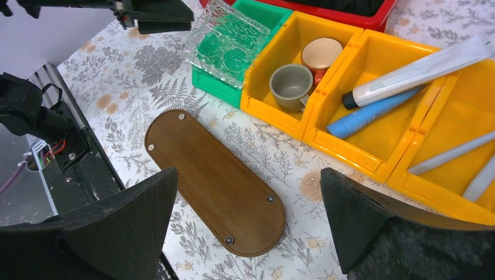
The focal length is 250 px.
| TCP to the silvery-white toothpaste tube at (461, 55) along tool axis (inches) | 6.8 |
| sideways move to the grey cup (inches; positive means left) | -2.7 |
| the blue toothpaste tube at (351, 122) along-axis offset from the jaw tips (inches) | 6.6 |
